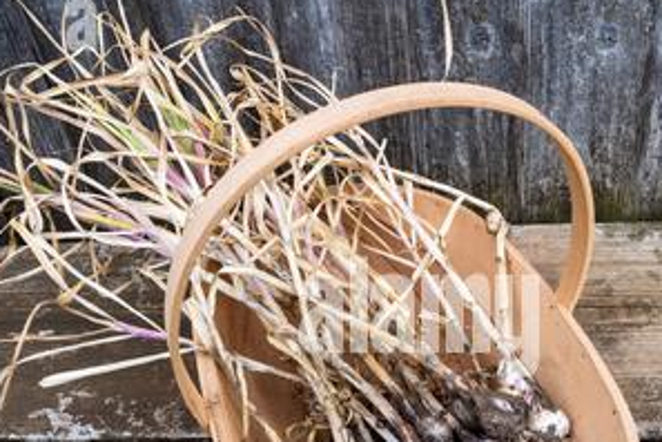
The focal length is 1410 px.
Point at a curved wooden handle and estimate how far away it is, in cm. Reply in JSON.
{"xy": [331, 128], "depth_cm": 103.6}
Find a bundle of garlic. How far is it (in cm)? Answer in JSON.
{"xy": [293, 284], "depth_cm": 128.0}
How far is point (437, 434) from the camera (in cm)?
123.6
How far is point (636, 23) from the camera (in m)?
1.462
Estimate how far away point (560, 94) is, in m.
1.538
